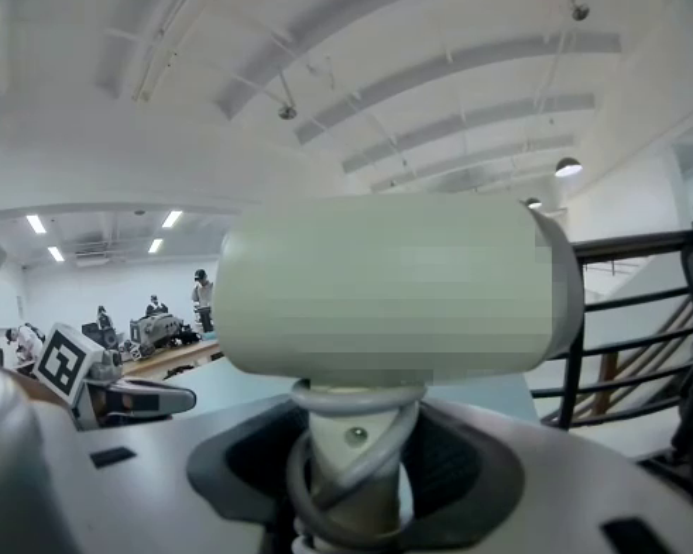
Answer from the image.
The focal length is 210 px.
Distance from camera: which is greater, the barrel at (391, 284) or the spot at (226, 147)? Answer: The spot at (226, 147)
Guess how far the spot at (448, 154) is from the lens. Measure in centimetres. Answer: About 467.6 cm
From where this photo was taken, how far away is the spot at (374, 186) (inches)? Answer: About 245.4 in
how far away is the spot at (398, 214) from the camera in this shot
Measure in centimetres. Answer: About 6.3 cm
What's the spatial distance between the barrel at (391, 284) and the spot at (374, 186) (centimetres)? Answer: About 682.0 cm
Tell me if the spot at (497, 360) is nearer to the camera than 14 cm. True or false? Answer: True
